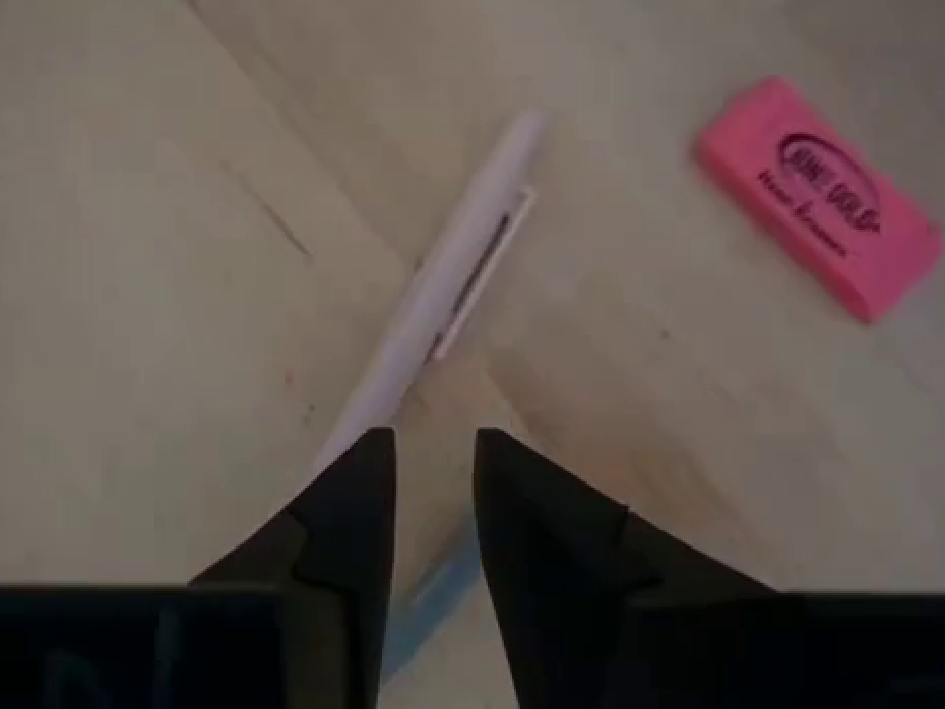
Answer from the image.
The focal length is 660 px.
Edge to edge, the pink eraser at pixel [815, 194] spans 2 centimeters.
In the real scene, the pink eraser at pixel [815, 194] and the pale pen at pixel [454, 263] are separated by 7 centimeters, point to point.
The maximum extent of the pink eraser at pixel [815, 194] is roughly 5 centimeters.
